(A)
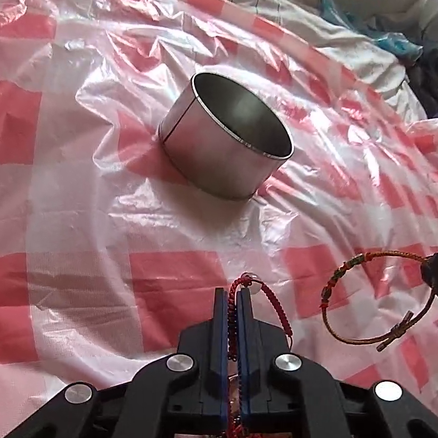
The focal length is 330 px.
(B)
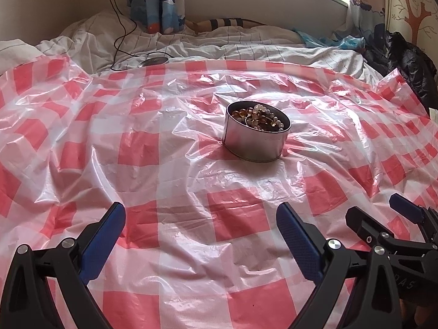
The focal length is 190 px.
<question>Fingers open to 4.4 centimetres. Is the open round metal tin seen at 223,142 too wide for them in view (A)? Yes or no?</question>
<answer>yes</answer>
